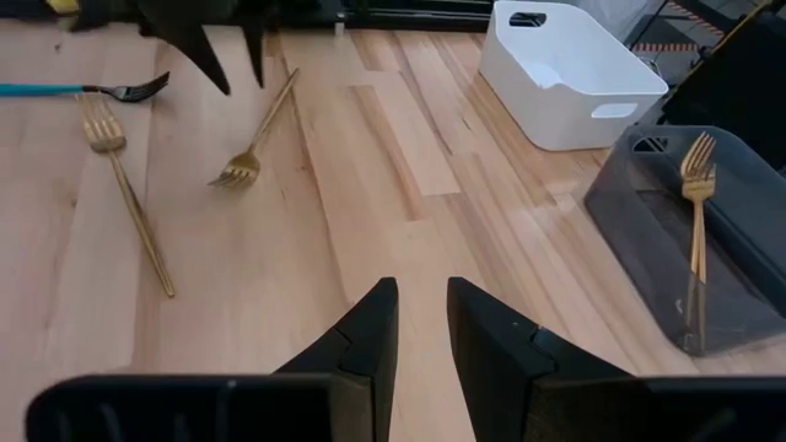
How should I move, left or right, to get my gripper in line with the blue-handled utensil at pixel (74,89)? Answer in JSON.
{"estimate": "left"}
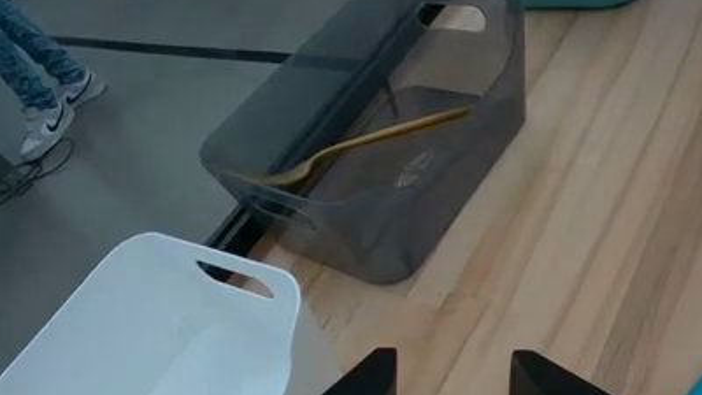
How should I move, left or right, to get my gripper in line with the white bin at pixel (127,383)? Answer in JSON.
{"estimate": "left"}
